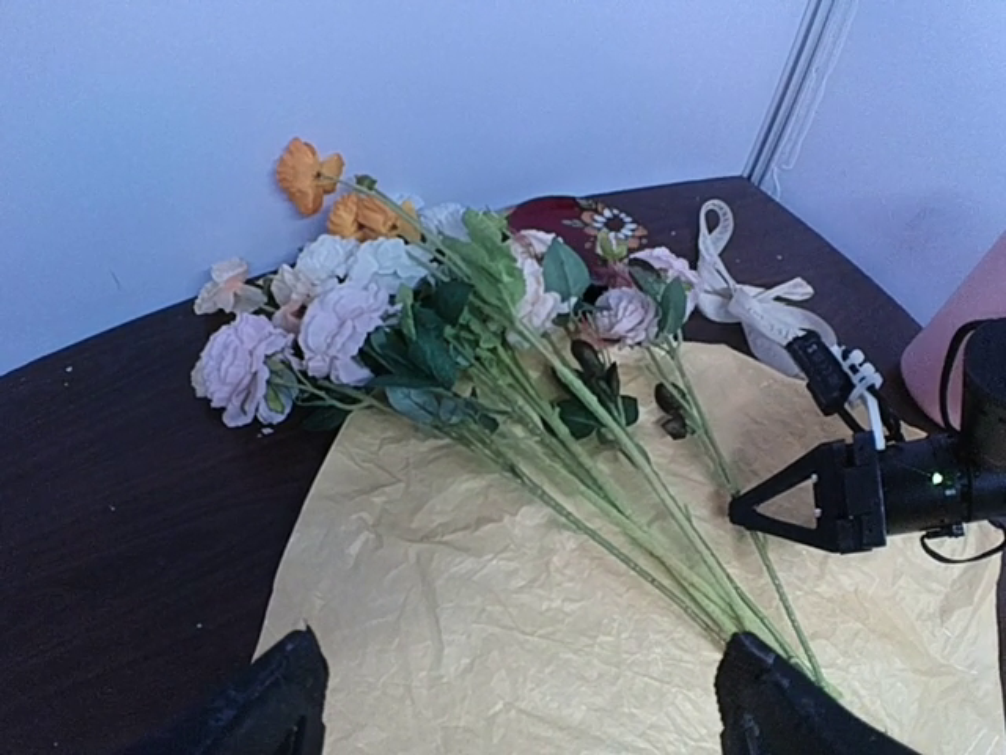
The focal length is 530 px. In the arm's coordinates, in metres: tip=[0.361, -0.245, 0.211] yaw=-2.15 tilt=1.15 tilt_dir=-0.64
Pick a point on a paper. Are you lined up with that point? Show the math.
Paper: at (480, 629)
Going straight down, the gripper lands at: (473, 738)
Error right in the picture: about 0.001 m
Error up in the picture: about 0.063 m
Picture right, in the arm's axes = (cos(yaw), sin(yaw)) = (cos(-2.15), sin(-2.15)) = (-0.547, -0.837)
Picture up, in the arm's axes = (-sin(yaw), cos(yaw)) = (0.837, -0.547)
Move = error right * picture right + error up * picture up = 0.001 * (-0.547, -0.837) + 0.063 * (0.837, -0.547) = (0.052, -0.035) m
Target = tip + move = (0.361, -0.245) + (0.052, -0.035) = (0.413, -0.280) m
Distance to move = sqrt(0.052^2 + (-0.035)^2) = 0.063 m
Lined up (within 0.02 m)? 0.063 >= 0.02, so no
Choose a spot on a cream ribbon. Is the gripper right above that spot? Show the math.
Cream ribbon: at (771, 321)
Going straight down, the gripper lands at: (473, 738)
Error right in the picture: about 0.252 m
Error up in the picture: about 0.326 m
Picture right, in the arm's axes = (cos(yaw), sin(yaw)) = (cos(-2.15), sin(-2.15)) = (-0.547, -0.837)
Picture up, in the arm's axes = (-sin(yaw), cos(yaw)) = (0.837, -0.547)
Move = error right * picture right + error up * picture up = 0.252 * (-0.547, -0.837) + 0.326 * (0.837, -0.547) = (0.135, -0.389) m
Target = tip + move = (0.361, -0.245) + (0.135, -0.389) = (0.496, -0.634) m
Distance to move = sqrt(0.135^2 + (-0.389)^2) = 0.412 m
Lined up (within 0.02 m)? 0.412 >= 0.02, so no
